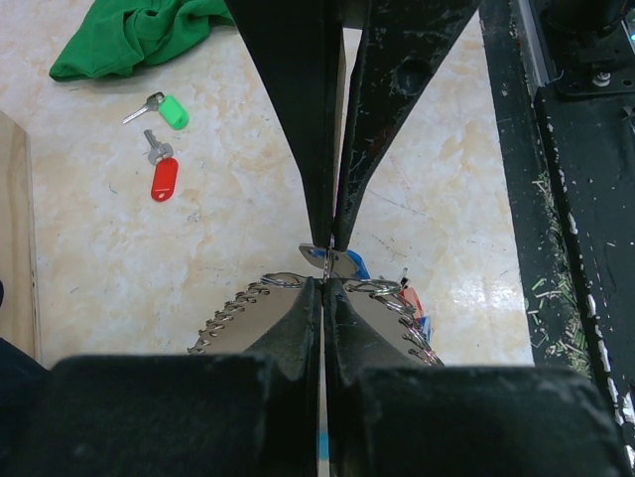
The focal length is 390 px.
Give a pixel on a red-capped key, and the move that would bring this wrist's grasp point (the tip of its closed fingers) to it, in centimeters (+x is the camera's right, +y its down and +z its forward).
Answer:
(163, 176), offset (-15.4, -7.9, 22.1)

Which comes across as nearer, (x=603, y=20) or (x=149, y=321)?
(x=149, y=321)

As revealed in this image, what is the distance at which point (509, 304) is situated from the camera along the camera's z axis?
0.272 m

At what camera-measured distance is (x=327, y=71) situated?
0.086 m

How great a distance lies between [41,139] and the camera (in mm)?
422

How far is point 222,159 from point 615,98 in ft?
1.158

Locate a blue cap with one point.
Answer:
[358,265]

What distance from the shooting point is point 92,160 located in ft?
1.300

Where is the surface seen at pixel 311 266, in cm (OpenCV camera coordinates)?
(-0.9, 2.2, 30.7)

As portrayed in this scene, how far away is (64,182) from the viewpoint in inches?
15.26

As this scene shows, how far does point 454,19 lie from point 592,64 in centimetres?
36.0

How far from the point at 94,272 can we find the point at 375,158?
31.6 centimetres

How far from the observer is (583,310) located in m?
0.272

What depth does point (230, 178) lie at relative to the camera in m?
0.359

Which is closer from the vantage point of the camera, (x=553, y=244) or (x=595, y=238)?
(x=595, y=238)

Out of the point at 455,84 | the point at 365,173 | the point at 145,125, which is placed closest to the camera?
the point at 365,173

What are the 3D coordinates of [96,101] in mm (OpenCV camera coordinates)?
(-257, -156, 437)

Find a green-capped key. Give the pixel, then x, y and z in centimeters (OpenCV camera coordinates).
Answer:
(172, 110), at (-15.7, -13.3, 40.1)

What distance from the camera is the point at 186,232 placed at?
339 millimetres

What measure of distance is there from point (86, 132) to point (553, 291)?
0.473 m
